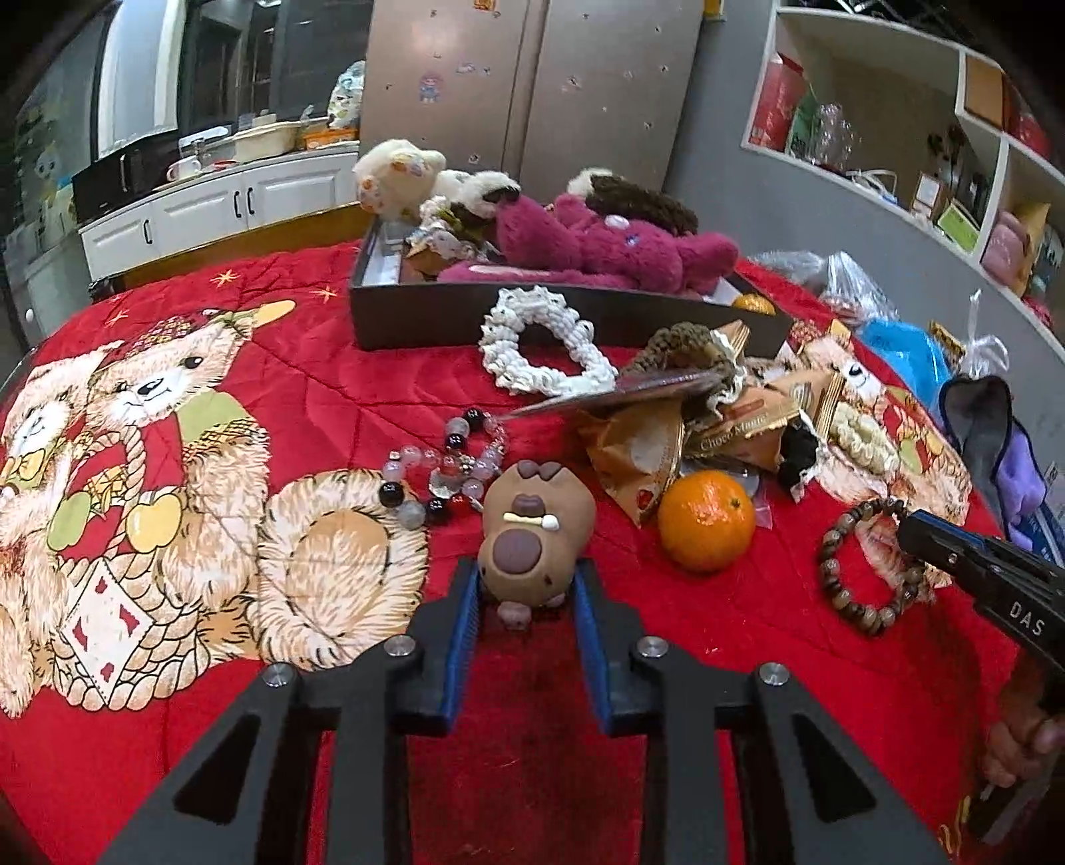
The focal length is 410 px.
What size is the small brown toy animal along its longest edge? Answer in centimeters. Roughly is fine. 5 cm.
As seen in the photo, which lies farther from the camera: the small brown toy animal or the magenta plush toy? The magenta plush toy.
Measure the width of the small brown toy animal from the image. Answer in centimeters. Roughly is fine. 3 cm.
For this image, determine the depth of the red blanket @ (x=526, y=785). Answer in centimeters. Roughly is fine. 9 cm.
